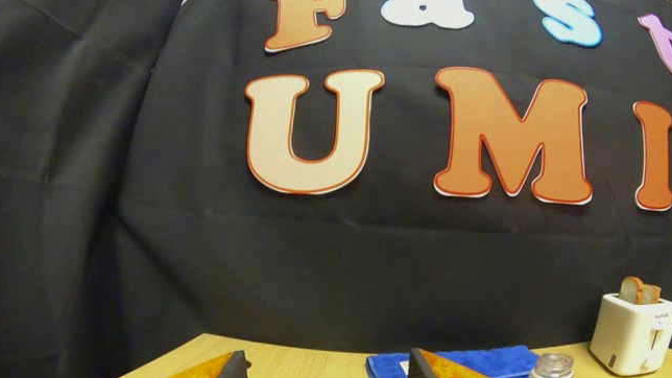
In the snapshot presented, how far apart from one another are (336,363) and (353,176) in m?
0.416

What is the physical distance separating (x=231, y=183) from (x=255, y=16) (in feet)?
1.786

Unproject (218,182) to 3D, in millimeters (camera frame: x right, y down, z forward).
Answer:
(-256, -20, 698)

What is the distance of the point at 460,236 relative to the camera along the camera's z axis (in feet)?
1.995

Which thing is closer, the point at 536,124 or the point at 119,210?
the point at 536,124

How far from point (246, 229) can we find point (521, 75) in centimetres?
70.7

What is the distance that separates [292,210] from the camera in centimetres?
66.0

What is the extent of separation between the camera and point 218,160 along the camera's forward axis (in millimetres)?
707

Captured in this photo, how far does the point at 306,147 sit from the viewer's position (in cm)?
68.1

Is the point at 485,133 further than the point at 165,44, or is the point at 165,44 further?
the point at 165,44

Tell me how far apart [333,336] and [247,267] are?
244mm

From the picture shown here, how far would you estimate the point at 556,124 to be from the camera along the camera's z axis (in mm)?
588

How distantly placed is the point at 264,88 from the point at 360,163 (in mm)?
305

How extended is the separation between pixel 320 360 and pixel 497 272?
407mm

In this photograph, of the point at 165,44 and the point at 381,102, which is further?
the point at 165,44

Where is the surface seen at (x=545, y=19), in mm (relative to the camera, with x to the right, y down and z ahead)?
(531, -503, 621)

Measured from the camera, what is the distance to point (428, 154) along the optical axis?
63.0cm

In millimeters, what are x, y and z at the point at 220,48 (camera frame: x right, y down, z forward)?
(-302, -432, 784)

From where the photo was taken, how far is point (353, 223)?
2.096 feet

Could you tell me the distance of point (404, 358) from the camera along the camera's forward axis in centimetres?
55.5

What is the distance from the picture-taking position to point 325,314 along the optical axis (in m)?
0.633
